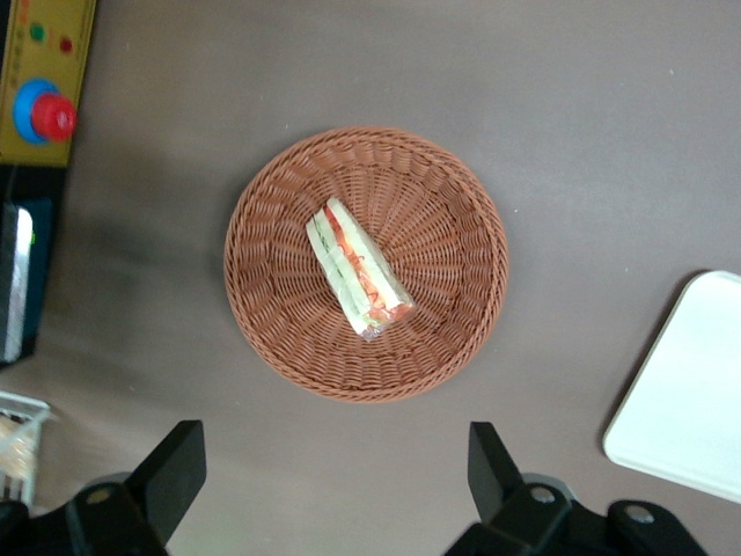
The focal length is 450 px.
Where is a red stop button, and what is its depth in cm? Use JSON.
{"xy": [54, 117], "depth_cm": 40.4}
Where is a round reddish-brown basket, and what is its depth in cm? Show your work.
Position in the image: (266, 313)
Edge pixels: (224, 264), (507, 264)
Size in pixels = 507 - 224 = 283 px
True size ≈ 29.2 cm
Depth = focal length · true size / size in pixels = 450 · 29.2 / 283 = 46.4 cm
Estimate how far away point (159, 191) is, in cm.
50.3
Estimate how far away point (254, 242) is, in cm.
48.2
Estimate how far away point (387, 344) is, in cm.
52.7
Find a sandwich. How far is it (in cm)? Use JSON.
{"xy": [356, 279], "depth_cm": 41.4}
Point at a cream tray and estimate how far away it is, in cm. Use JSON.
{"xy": [694, 382], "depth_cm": 54.6}
